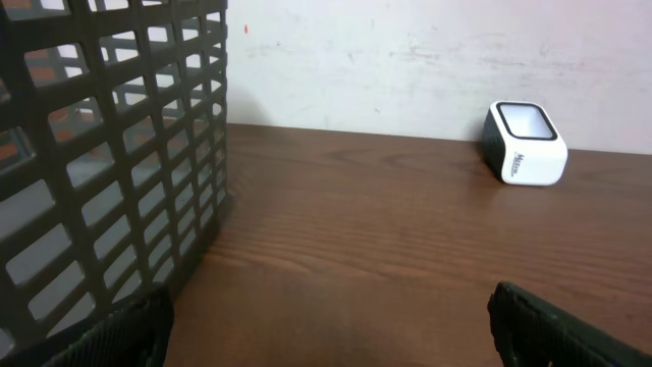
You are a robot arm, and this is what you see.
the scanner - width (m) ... 0.118
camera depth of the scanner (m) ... 0.443
